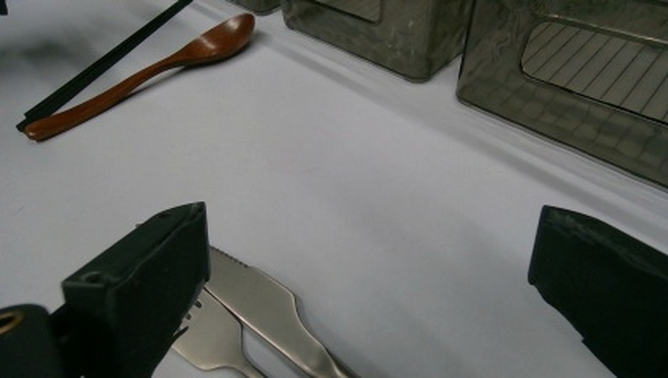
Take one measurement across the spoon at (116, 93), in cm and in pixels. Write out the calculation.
True size ~ 17.6 cm
Edges: (29, 137), (254, 25)
Size in the image = sqrt((254 - 29)**2 + (137 - 25)**2) = 251 px
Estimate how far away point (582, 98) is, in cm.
16.4
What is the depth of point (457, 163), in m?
0.183
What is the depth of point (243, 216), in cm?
17.4
